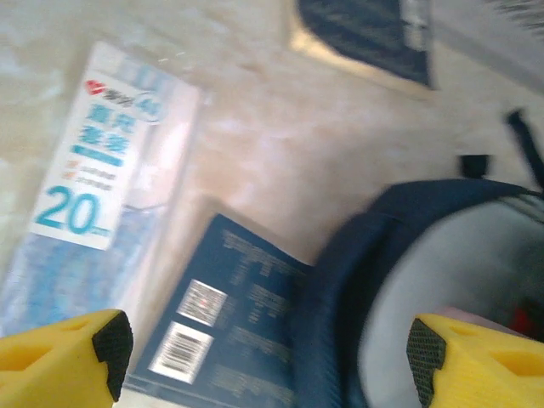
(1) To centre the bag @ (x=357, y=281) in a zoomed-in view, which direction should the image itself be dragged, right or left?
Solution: left
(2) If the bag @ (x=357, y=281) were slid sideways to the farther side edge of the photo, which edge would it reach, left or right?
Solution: left
